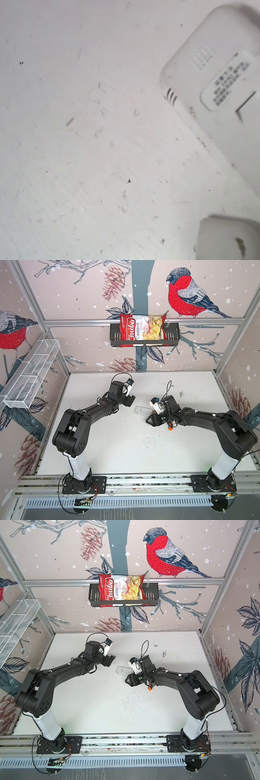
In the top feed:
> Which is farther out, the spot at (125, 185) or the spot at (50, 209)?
the spot at (50, 209)
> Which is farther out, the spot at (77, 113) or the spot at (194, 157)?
the spot at (77, 113)
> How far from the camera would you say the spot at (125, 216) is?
0.158 m
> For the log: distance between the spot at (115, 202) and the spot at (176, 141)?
0.051 m
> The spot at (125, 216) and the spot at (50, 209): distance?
0.063 m
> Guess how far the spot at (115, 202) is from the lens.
0.165 m
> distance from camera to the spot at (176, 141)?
0.150 m
